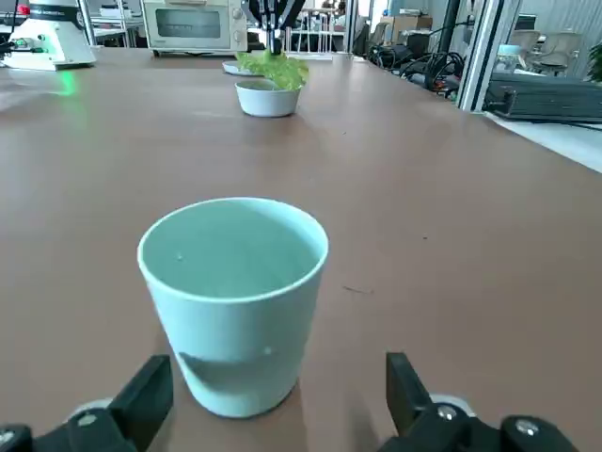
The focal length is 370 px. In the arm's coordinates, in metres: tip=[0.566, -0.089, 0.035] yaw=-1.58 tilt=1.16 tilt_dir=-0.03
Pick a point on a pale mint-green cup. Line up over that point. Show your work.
Pale mint-green cup: pixel (233, 305)
Spot straight below the gripper: (282, 365)
Offset right in the image ≈ -0.015 m
Offset up in the image ≈ -0.016 m, ignoring height (the point only appears above the landing spot because of the viewpoint)
Image right, in the arm's axes = (cos(yaw), sin(yaw)) = (cos(-1.58), sin(-1.58)) = (-0.009, -1.000)
Image up, in the arm's axes = (-sin(yaw), cos(yaw)) = (1.000, -0.009)
Move = offset right × image right + offset up × image up = -0.015 × (-0.009, -1.000) + (-0.016) × (1.000, -0.009) = (-0.016, 0.015) m
Target = tip + move = (0.566, -0.089) + (-0.016, 0.015) = (0.550, -0.074) m
Length of the move = √((-0.016)² + 0.015²) = 0.022 m
Lined up before the move (within 0.02 m)? 0.022 ≥ 0.02, so no
